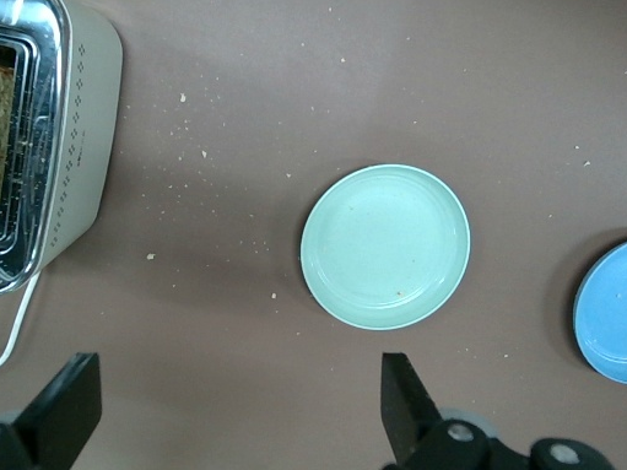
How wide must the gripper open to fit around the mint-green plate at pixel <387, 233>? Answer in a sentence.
The mint-green plate at pixel <387, 233> has a width of 20.0 cm.

